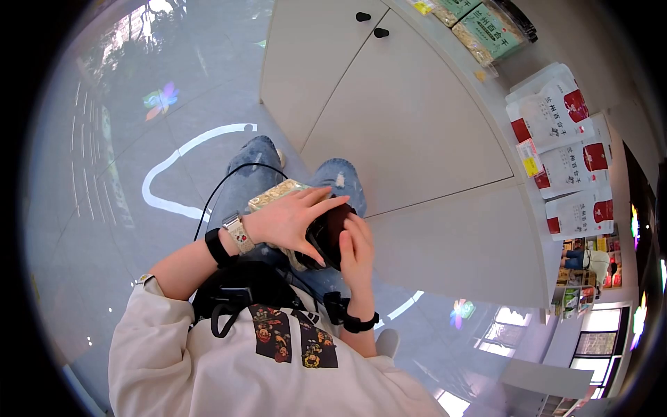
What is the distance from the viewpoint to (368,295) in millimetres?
331

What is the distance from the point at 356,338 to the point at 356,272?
0.447 feet

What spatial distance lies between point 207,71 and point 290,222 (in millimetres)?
1424

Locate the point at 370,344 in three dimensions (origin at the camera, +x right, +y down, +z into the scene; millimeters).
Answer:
(39, 244, 342)

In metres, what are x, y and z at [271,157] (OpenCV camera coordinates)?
(-0.197, -0.143, 0.505)

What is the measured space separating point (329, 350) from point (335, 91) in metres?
0.62

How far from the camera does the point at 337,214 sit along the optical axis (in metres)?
0.33

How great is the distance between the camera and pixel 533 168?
29.4cm

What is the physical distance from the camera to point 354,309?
1.094 feet

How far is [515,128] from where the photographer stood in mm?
314

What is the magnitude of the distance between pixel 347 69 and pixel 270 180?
344 millimetres

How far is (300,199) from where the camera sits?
330mm

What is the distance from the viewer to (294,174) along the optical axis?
39.56 inches

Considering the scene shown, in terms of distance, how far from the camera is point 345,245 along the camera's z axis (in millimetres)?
305

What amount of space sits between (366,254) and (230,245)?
0.20 metres

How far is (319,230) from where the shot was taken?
0.34 meters

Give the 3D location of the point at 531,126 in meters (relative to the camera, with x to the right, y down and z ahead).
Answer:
(0.368, -0.175, 0.283)

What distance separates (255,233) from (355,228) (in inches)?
5.92
